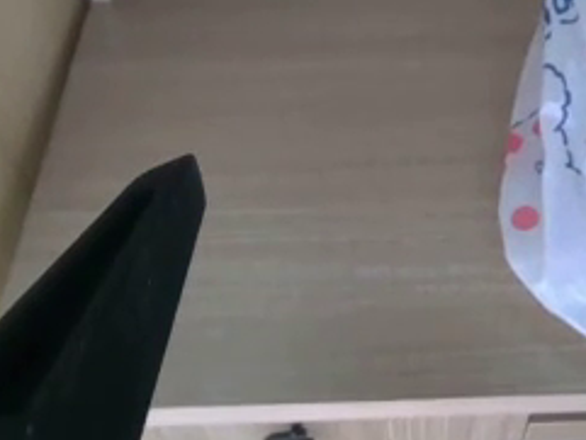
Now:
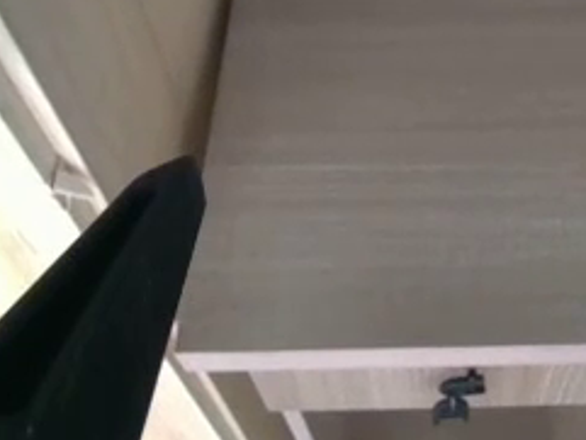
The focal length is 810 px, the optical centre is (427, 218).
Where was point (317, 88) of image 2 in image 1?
[155, 128]
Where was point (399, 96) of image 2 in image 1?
[239, 135]
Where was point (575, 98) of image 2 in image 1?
[422, 135]
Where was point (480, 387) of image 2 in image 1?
out of view
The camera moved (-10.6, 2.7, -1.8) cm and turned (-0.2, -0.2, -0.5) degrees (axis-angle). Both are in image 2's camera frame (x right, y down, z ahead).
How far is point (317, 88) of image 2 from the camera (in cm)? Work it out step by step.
Match in image 1: (155, 128)
Lens distortion: small
With the camera's turn undone = (155, 128) rotated by (0.2, 0.2, 0.5) degrees = (159, 123)
Parallax in x = 159 - 317 = -158 px
Pixels from centre = 159 - 427 = -268 px
Depth = (focal length * move right - pixels from centre * move ahead) / parallax = (810 * (-10.6) - (-268) * (-1.8)) / (-158) = (-8586 - 482.4) / (-158) = -9068.4 / (-158) = 57.4 cm
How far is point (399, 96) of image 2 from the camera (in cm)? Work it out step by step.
Match in image 1: (239, 135)
Lens distortion: small
With the camera's turn undone = (239, 135) rotated by (0.2, 0.2, 0.5) degrees = (243, 131)
Parallax in x = 243 - 399 = -156 px
Pixels from centre = 243 - 427 = -184 px
Depth = (focal length * move right - pixels from centre * move ahead) / parallax = (810 * (-10.6) - (-184) * (-1.8)) / (-156) = (-8586 - 331.2) / (-156) = -8917.2 / (-156) = 57.2 cm
